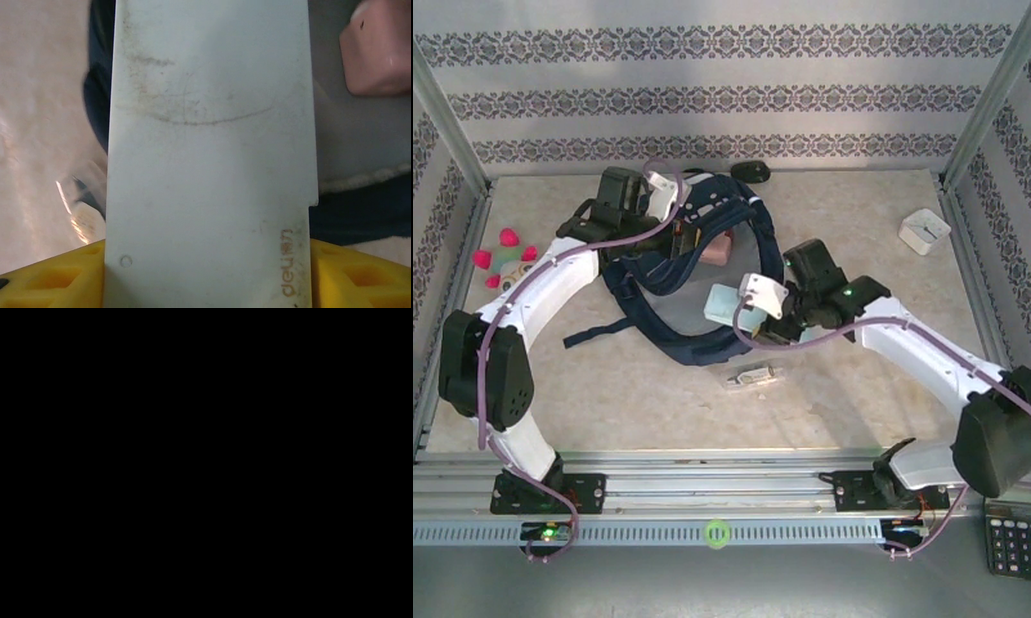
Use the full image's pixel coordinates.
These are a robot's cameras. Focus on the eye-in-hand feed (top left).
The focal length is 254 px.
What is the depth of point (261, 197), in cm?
7.1
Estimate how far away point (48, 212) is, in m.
0.21
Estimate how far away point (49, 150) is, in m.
0.21
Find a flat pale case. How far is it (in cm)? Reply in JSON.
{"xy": [212, 161], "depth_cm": 7.2}
